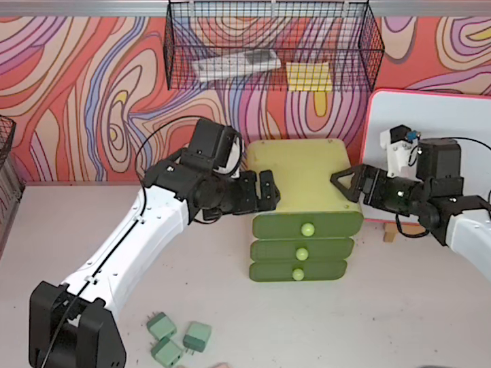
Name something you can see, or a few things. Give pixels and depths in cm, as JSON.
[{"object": "green plug one", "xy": [160, 325], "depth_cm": 96.1}, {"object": "green plug two", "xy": [197, 333], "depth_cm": 95.5}, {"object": "green plug three", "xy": [165, 351], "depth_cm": 92.3}, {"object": "yellow sponge in back basket", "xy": [303, 71], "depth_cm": 92.0}, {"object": "grey box in back basket", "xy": [223, 64], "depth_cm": 90.3}]
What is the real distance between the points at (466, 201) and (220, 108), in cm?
58.6
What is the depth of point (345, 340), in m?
0.966
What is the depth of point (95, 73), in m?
1.037
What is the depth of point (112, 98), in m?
1.085
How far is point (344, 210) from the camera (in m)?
0.872
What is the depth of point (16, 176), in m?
1.220
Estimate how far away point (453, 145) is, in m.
0.733
